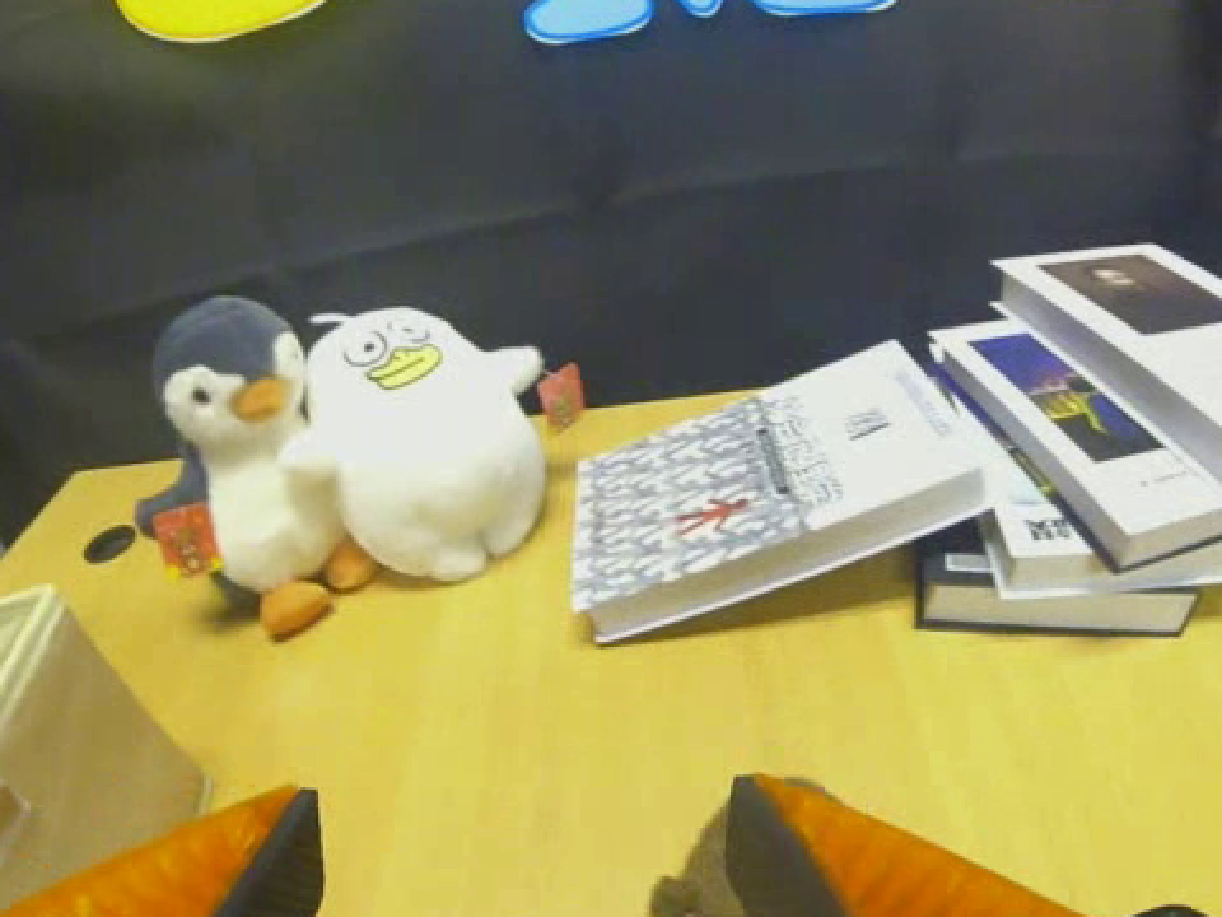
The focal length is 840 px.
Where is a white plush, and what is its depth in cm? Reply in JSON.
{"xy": [426, 444], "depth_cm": 51.2}
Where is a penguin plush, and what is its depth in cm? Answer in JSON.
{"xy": [232, 355], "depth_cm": 48.3}
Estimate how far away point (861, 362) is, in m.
0.526
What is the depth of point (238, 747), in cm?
45.7
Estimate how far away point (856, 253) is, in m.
0.763
